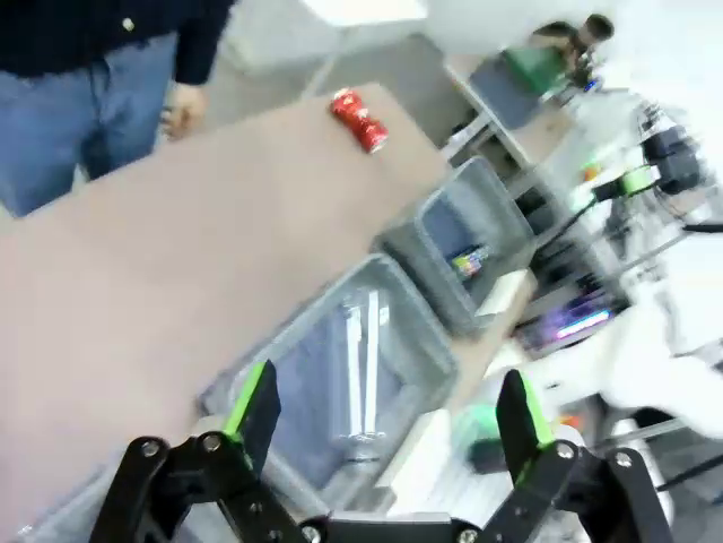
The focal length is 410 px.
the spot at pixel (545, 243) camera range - 171 cm.
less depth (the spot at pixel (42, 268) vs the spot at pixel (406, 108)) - The spot at pixel (42, 268).
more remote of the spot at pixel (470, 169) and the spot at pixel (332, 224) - The spot at pixel (470, 169).
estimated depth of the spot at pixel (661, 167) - 42 cm.
